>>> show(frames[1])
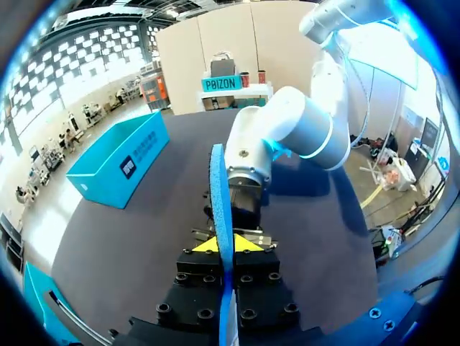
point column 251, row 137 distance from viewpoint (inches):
10.7
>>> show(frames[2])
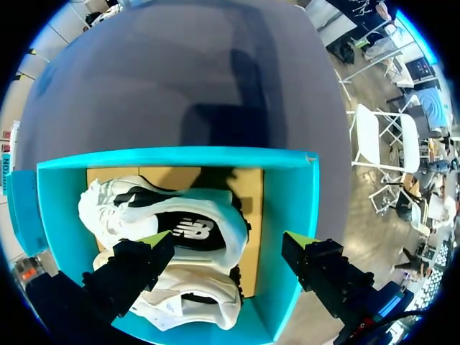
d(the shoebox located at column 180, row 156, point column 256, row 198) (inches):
6.7
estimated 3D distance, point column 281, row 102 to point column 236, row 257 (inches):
10.5
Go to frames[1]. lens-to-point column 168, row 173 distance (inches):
17.7
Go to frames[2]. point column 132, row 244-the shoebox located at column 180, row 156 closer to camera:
point column 132, row 244
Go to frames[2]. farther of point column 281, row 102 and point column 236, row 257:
point column 281, row 102
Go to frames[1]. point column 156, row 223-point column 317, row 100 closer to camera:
point column 317, row 100
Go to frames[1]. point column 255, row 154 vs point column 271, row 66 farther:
point column 271, row 66
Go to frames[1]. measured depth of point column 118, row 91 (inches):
198.6
